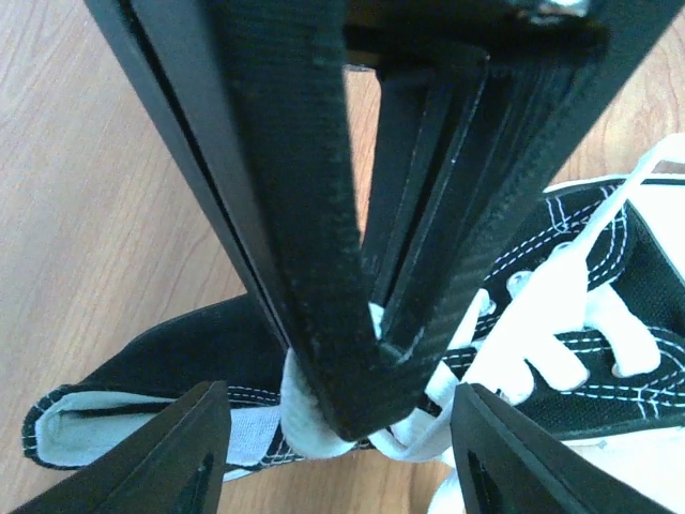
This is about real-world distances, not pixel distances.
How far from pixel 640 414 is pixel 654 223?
5.8 centimetres

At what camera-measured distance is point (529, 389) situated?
0.112 metres

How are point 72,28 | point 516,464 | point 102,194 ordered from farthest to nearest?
point 72,28 > point 102,194 > point 516,464

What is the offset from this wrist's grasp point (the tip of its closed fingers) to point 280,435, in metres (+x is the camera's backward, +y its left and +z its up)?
(-0.024, 0.017, -0.016)

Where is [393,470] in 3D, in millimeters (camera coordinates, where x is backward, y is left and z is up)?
(-156, -21, -79)

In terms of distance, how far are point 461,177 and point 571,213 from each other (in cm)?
10.1

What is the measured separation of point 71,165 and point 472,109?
0.262m

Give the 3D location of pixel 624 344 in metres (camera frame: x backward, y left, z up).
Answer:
(-0.110, -0.076, -0.023)

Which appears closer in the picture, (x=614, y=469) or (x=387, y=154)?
(x=387, y=154)

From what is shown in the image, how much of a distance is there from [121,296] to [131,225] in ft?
0.129

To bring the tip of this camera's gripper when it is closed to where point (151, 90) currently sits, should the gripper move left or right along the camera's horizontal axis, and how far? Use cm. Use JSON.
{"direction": "left", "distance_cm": 2.3}

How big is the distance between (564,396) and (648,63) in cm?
16.6

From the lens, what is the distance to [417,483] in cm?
15.2

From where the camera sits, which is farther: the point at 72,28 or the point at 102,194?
the point at 72,28

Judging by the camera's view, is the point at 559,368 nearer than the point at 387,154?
No

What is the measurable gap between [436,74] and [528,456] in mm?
60

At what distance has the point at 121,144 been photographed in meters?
0.245

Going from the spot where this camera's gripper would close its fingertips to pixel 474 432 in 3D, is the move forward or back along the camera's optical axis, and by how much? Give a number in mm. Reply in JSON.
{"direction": "back", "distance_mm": 26}

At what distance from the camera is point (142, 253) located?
0.215 metres

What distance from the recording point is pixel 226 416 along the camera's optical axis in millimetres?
78

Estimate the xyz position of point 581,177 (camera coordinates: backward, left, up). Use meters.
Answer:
(-0.179, -0.105, 0.035)

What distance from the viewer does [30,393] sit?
7.89 inches

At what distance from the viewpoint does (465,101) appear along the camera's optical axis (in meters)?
0.062

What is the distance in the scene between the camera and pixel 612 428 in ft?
0.392

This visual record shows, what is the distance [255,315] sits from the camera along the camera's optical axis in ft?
0.515

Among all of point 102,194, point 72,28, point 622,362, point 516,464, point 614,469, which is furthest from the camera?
point 72,28

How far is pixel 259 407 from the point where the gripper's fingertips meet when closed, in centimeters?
5.4
